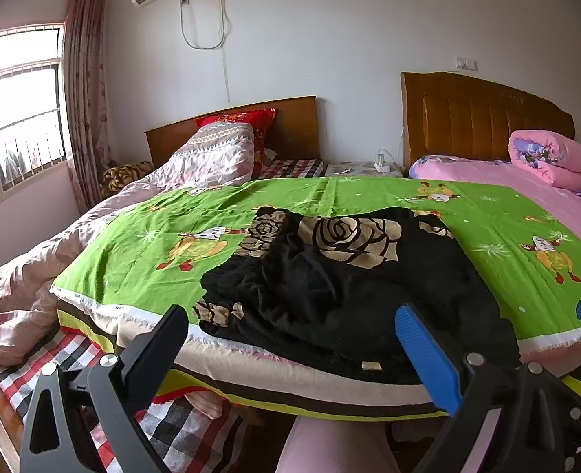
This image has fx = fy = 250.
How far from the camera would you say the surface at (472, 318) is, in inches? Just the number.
6.7
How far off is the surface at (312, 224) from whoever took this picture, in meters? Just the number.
0.314
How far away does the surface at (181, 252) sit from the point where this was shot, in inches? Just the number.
14.6
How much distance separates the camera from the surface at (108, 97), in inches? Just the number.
64.8
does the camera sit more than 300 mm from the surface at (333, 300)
No
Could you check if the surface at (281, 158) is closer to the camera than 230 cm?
Yes
